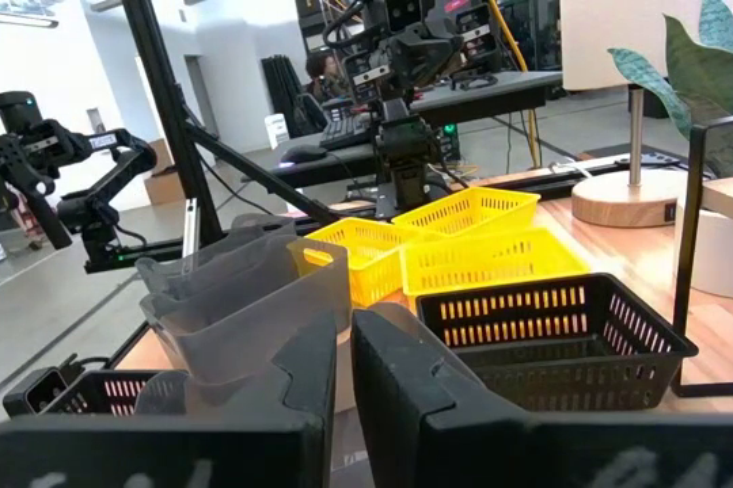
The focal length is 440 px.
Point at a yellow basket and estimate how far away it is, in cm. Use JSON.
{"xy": [458, 214], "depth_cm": 62.6}
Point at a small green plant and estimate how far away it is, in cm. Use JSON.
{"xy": [702, 92], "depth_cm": 33.3}
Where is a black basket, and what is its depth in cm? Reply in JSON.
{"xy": [562, 340], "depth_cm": 36.1}
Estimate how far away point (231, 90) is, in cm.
523.7
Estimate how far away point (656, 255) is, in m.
0.464
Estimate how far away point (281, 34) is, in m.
4.883
